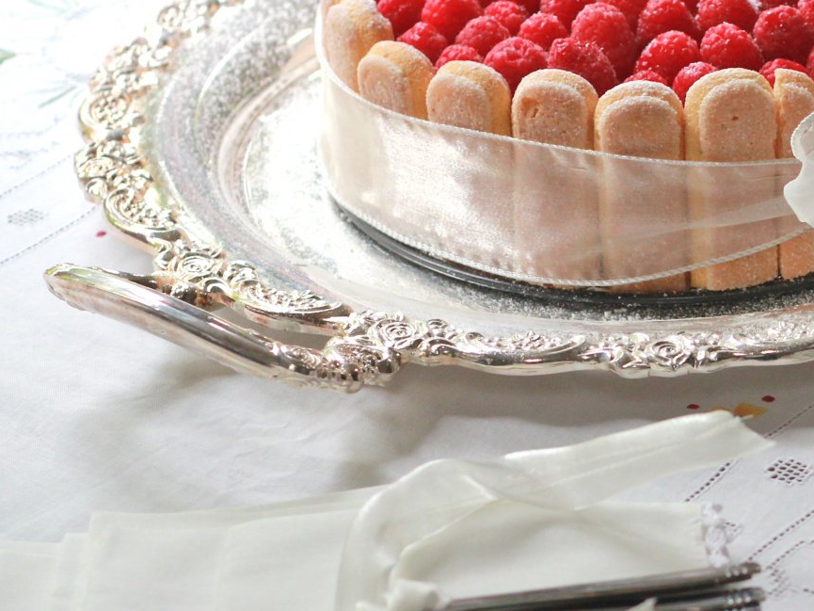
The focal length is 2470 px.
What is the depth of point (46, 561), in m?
0.733
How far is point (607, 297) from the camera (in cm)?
87.1
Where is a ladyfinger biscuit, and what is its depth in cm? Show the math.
Position in the image: (721, 140)
Edges: (728, 68), (730, 288)
Apparent size = √((730 - 728)² + (288 - 68)²) = 220 px
Physical size ≈ 7.5 cm
Distance = focal length · physical size / apparent size = 2470 · 7.5 / 220 = 84.2 cm
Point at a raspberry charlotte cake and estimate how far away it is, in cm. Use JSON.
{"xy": [662, 24], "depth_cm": 87.0}
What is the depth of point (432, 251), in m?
0.888
